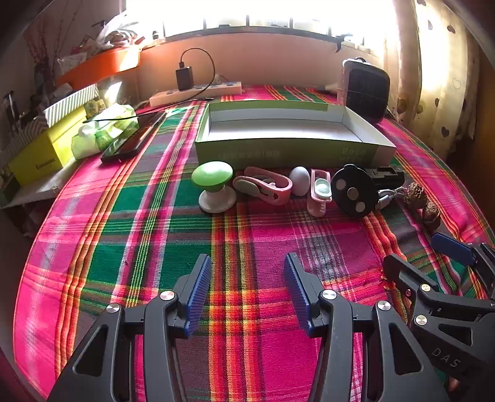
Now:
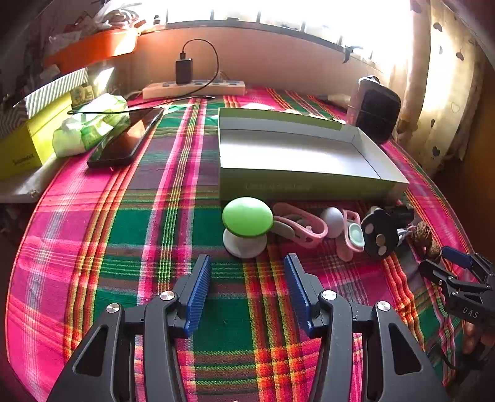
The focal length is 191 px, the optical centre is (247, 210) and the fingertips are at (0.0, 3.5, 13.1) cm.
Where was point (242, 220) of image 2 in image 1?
[204, 175]
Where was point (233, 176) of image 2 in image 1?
[207, 148]
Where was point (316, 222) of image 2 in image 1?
[280, 179]
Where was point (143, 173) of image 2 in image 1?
[144, 161]
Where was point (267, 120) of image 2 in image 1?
[253, 109]
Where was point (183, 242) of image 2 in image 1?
[167, 204]
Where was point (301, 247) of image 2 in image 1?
[269, 204]
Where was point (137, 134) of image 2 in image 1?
[143, 134]
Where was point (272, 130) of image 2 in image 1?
[260, 117]
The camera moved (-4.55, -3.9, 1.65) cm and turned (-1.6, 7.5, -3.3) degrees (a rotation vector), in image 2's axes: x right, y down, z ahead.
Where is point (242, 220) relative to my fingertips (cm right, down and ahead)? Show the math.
Same point in image 1: (204, 175)
Lens distortion: small
Corrected for the turn = (204, 175) rotated by (1.6, -7.5, 3.3) degrees = (179, 165)
Parallax in x = 179 - 242 = -63 px
Pixels from centre = 179 - 247 = -68 px
Depth = (focal length * move right - pixels from centre * move ahead) / parallax = (191 * (-4.55) - (-68) * 1.65) / (-63) = (-869.05 - (-112.2)) / (-63) = -756.85 / (-63) = 12.0 cm
Right of the camera = (x - centre x) * depth / focal length = (242 - 247) * 12.0 / 191 = -0.3 cm
Down from the camera = (y - centre y) * depth / focal length = (220 - 210) * 12.0 / 191 = 0.6 cm
Offset = (right, down, depth) - fingertips = (-0.3, 0.6, 12.0) - (0.0, 3.5, 13.1) = (-0.3, -2.9, -1.1) cm
Is that point where the fingertips would close? no
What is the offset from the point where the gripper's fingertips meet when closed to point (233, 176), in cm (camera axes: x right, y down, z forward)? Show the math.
Same point in image 1: (207, 148)
Lens distortion: small
Corrected for the turn = (207, 148) rotated by (1.6, -7.5, 3.3) degrees = (184, 137)
Parallax in x = 184 - 233 = -49 px
Pixels from centre = 184 - 247 = -63 px
Depth = (focal length * move right - pixels from centre * move ahead) / parallax = (191 * (-4.55) - (-63) * 1.65) / (-49) = (-869.05 - (-103.95)) / (-49) = -765.1 / (-49) = 15.6 cm
Right of the camera = (x - centre x) * depth / focal length = (233 - 247) * 15.6 / 191 = -1.1 cm
Down from the camera = (y - centre y) * depth / focal length = (176 - 210) * 15.6 / 191 = -2.8 cm
Offset = (right, down, depth) - fingertips = (-1.1, -2.8, 15.6) - (0.0, 3.5, 13.1) = (-1.1, -6.3, 2.5) cm
Is that point where the fingertips would close? no
